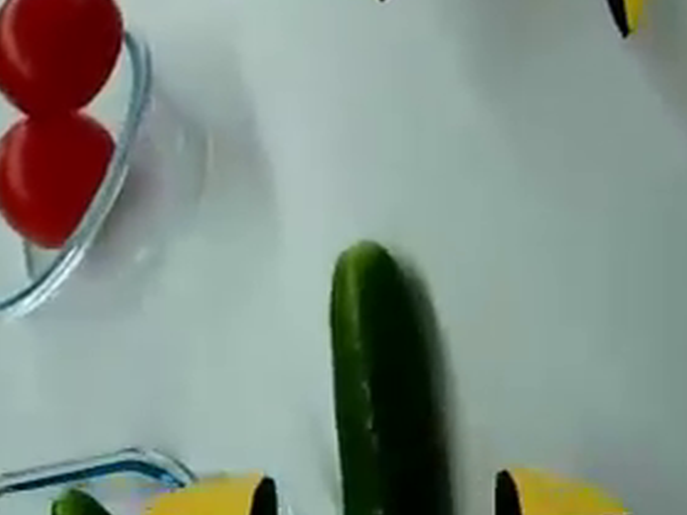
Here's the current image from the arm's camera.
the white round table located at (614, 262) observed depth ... 180 millimetres
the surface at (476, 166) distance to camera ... 210 millimetres
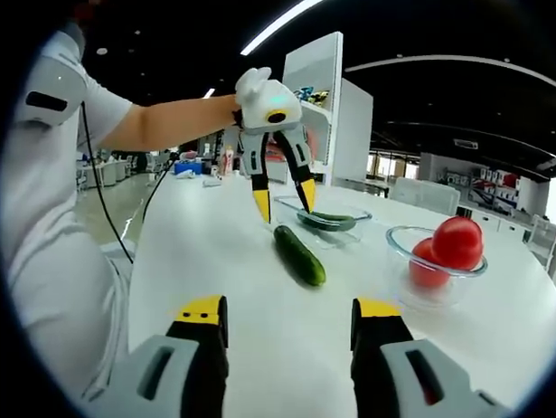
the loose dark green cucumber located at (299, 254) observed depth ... 252 millimetres
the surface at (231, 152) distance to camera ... 1375 millimetres
